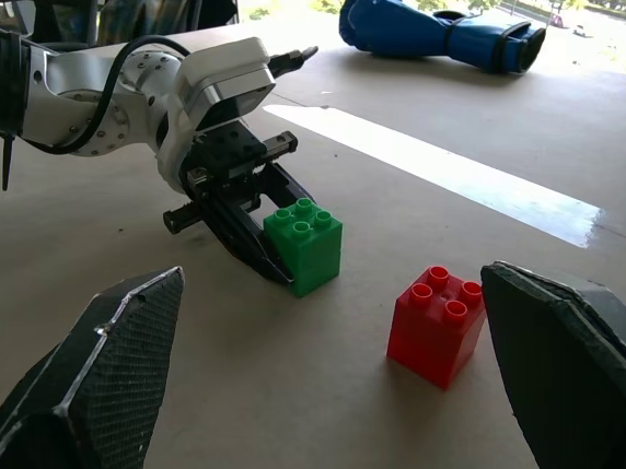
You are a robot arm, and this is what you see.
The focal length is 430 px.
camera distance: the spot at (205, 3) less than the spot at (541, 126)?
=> no
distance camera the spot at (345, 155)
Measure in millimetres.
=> 365 mm
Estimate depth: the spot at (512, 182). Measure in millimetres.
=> 331 mm
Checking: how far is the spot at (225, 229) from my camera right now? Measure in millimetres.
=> 250 mm
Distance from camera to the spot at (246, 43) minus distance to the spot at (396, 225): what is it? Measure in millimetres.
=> -64 mm
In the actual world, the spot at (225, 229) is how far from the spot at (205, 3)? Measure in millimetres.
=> 899 mm
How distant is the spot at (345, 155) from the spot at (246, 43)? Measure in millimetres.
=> 160 mm
